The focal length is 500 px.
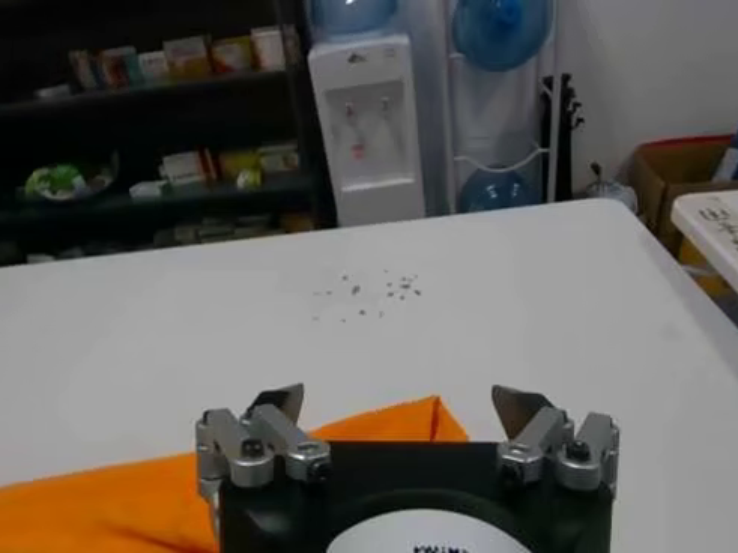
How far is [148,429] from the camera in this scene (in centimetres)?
41.7

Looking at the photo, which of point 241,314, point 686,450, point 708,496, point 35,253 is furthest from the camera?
point 35,253

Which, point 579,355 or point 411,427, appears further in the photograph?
point 579,355

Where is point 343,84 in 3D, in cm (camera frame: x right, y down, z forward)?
(-7.5, -56.3, 146.2)

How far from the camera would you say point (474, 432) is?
36.6cm

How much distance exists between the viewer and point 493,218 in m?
0.628

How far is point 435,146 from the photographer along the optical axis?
6.317 ft

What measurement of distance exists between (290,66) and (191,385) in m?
1.334

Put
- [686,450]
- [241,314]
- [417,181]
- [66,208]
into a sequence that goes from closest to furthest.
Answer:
[686,450], [241,314], [417,181], [66,208]

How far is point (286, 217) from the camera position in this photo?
2.049 m

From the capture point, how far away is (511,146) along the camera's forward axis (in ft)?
6.317

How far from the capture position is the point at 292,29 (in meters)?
1.649

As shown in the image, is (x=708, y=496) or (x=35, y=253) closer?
(x=708, y=496)

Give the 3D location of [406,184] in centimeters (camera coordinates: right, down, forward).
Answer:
(12.5, -30.5, 164.3)

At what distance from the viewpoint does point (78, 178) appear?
5.880 ft

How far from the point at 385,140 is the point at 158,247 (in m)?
1.118

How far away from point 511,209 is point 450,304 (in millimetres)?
211

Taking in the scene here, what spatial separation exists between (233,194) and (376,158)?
529 millimetres

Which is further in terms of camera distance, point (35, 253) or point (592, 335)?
point (35, 253)

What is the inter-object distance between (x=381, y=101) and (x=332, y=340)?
3.900ft

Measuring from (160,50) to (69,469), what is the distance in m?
1.806

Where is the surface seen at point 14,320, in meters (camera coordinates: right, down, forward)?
(-0.428, 0.054, 0.597)

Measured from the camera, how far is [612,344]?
41.7cm
